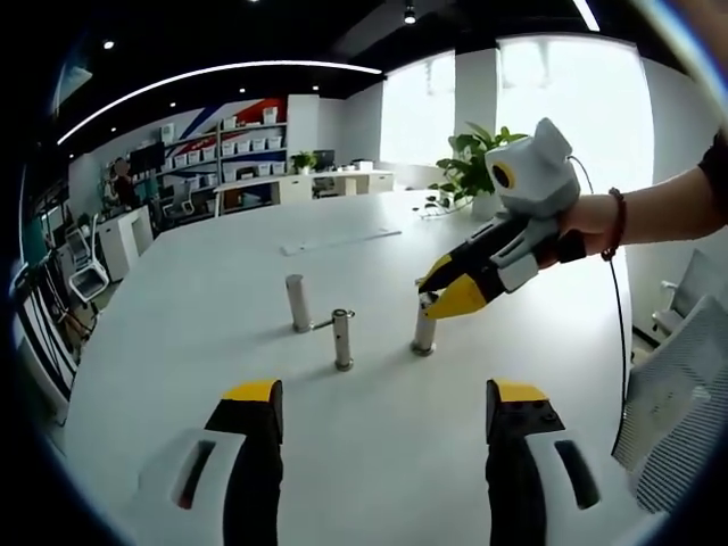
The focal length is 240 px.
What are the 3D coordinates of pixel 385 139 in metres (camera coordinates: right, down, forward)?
(0.131, -2.641, 4.108)

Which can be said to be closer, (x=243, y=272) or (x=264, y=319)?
(x=264, y=319)

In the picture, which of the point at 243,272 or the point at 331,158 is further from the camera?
the point at 331,158

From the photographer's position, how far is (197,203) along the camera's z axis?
3633 millimetres

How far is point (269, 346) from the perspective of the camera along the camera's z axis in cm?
23.6

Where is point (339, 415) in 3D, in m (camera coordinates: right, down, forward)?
(-0.031, 0.113, 0.171)

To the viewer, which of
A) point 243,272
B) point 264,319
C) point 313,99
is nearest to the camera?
point 264,319

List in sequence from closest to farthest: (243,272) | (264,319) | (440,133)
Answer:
(264,319) < (243,272) < (440,133)

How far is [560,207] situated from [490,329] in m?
0.173

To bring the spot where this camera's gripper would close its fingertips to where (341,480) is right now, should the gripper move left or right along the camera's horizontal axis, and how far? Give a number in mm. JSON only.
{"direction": "left", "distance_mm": 29}

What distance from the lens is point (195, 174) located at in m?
3.647

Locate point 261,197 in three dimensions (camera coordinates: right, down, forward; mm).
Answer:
(-2266, -1532, 4093)

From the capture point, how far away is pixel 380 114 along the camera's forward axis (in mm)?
4017

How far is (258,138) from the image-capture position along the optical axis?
13.537 ft

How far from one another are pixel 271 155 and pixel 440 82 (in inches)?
145.52

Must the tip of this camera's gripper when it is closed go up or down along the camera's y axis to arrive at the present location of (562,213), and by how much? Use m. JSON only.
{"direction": "up", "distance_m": 0.112}

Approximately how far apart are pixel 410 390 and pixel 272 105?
19.835 ft

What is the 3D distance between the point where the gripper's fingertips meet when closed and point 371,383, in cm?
9.6

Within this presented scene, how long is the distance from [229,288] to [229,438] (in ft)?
1.139

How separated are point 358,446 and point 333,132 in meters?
6.257

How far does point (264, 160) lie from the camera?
4.345 metres

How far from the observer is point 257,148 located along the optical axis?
416.8 cm

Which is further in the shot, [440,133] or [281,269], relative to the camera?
[440,133]

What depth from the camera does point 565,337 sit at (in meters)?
0.247

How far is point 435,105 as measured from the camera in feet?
9.584

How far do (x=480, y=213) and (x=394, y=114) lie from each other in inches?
158.56

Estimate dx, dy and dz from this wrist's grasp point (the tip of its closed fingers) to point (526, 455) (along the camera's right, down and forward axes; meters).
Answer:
(0.041, -0.005, -0.069)
